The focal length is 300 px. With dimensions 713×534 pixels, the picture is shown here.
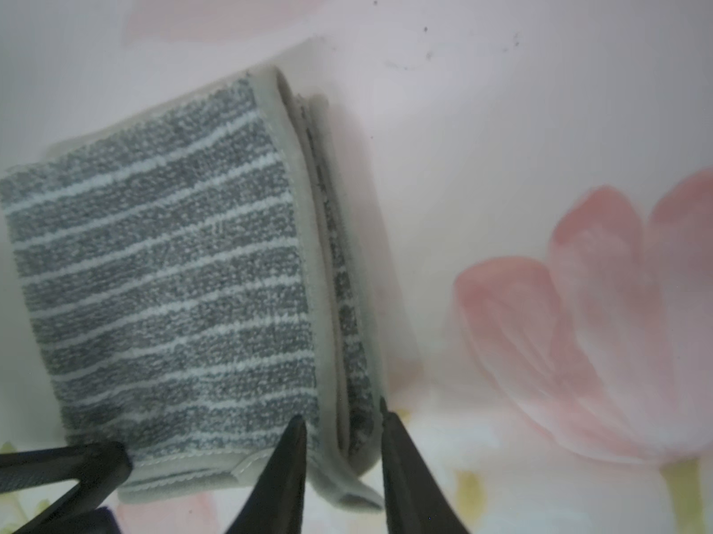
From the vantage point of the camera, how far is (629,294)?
0.374ft

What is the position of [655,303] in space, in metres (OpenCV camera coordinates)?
(0.107, 0.012, 0.114)

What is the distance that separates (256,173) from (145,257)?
0.055 metres

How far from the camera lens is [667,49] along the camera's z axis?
0.105 metres

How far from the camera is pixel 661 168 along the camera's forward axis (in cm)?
10.9

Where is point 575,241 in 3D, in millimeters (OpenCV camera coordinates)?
(79, -9, 113)

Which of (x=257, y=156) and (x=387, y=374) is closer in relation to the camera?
(x=257, y=156)

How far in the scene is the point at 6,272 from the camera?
5.14 inches

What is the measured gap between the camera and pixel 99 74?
11.9 centimetres

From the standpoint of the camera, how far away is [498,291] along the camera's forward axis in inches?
4.62

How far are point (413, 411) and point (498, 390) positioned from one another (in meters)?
0.034

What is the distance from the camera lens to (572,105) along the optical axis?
109 mm

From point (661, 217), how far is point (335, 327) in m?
0.120

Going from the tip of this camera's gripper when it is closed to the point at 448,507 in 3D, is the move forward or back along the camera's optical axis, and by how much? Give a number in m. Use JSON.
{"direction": "back", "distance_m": 0.033}

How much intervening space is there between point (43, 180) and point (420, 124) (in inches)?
5.88

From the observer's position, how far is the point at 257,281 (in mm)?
107

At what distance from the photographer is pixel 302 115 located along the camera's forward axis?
0.111 meters

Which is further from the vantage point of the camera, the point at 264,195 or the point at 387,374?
the point at 387,374

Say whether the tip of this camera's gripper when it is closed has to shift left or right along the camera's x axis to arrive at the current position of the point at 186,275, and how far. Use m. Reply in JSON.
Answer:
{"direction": "left", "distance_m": 0.060}

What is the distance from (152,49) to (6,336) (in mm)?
143

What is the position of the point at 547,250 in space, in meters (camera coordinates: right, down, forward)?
(0.070, -0.006, 0.114)

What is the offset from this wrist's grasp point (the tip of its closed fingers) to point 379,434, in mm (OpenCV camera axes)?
(13, 9, 18)

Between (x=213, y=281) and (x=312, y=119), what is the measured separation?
2.68 inches

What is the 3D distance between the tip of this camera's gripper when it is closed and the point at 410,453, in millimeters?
26
